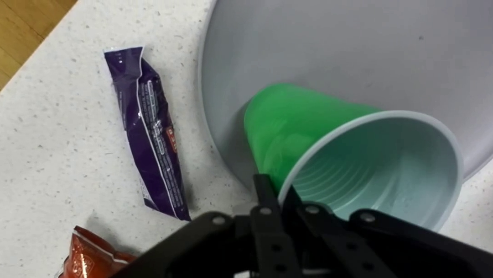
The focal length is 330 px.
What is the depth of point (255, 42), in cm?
24.5
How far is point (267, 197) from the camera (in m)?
0.136
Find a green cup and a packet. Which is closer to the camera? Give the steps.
Green cup: pixel (362, 157), depth ≈ 19.8 cm
Packet: pixel (143, 103), depth ≈ 23.1 cm
Compare the depths: 19.8 < 23.1
Answer: green cup
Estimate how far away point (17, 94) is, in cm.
25.6
